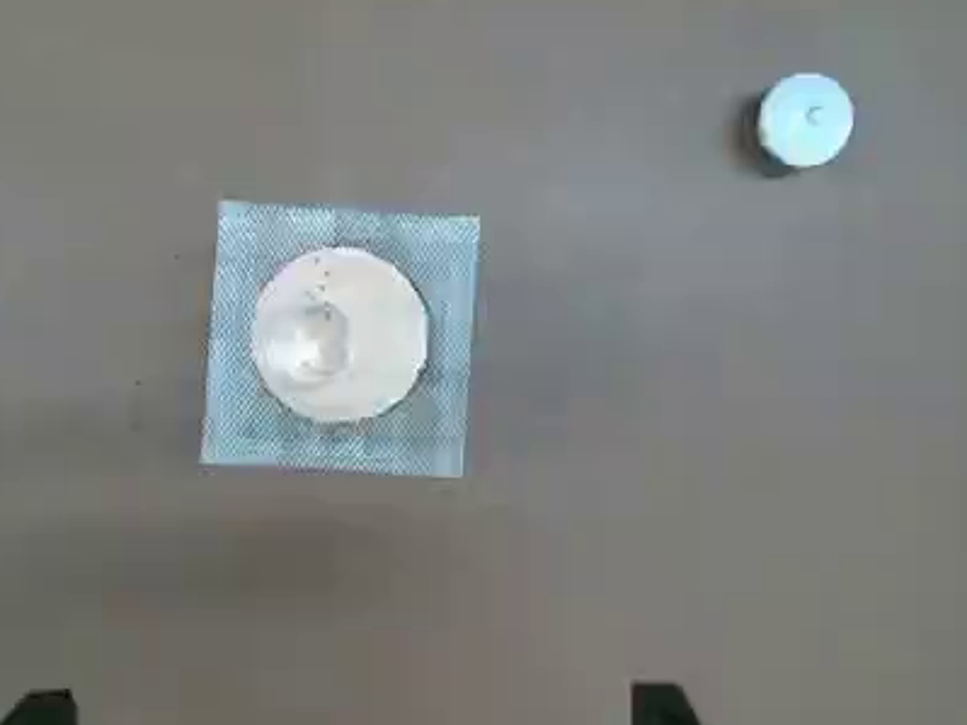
- Ignoring the half of the frame that the small white cap located at column 808, row 110 is in, which half remains to look at, right or left?
A: right
B: left
- B
- Splitting the image with a vertical line between the small white cap located at column 808, row 110 and the round beige disc, is the round beige disc in the right or left part?
A: left
B: right
- A
